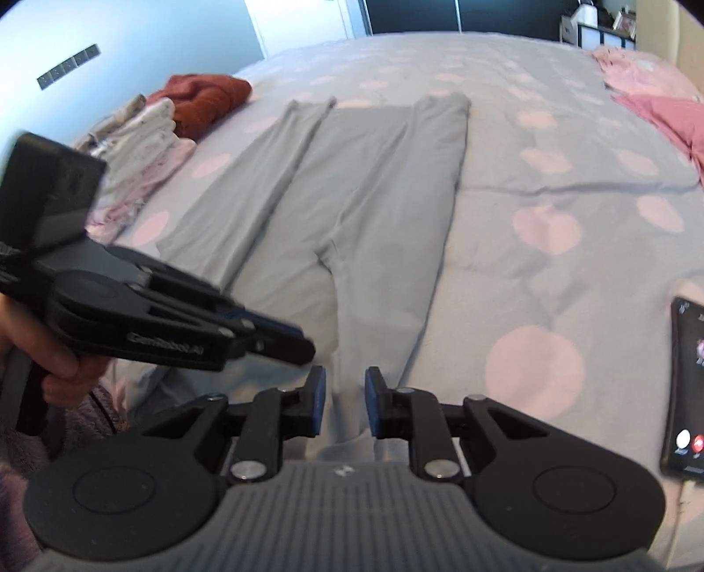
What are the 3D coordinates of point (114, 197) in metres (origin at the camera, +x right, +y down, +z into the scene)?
(-0.369, -0.154, 0.412)

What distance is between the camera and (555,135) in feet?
1.232

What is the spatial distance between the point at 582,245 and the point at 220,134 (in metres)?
0.664

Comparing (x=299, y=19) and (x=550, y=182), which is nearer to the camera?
(x=550, y=182)

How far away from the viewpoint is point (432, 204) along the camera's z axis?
311 mm

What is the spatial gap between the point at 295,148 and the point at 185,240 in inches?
8.26

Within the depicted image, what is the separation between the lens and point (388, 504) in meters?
0.046

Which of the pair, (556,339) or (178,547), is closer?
(178,547)

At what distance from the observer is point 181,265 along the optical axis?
331 mm

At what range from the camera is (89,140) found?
346 millimetres

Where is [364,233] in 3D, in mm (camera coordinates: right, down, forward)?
(17, -56, 304)

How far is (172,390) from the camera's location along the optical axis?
23.5cm

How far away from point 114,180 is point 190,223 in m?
0.179

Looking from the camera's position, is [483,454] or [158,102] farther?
[158,102]

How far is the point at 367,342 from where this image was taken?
0.227m

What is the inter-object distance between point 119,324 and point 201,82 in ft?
2.477

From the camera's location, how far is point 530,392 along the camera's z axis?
0.185m

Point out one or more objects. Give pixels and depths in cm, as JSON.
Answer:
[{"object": "rust garment", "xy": [198, 101], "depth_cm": 57.6}]
